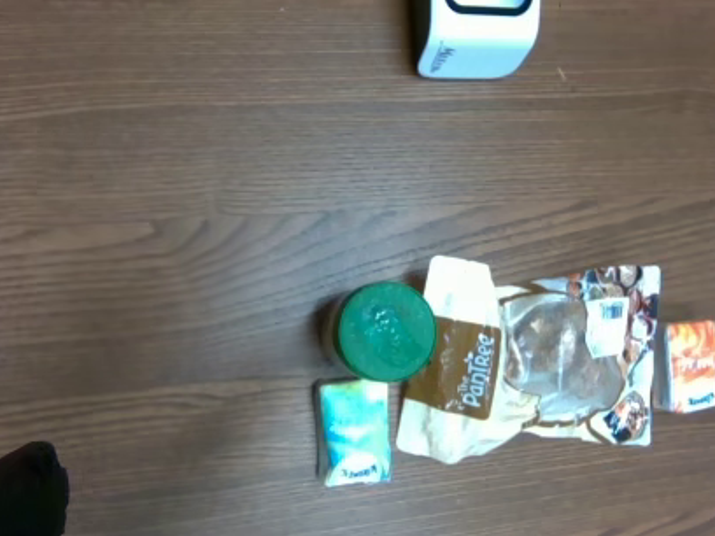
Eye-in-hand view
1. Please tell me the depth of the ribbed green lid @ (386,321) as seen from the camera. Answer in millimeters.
369
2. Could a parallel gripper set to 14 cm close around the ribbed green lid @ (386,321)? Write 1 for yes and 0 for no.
1
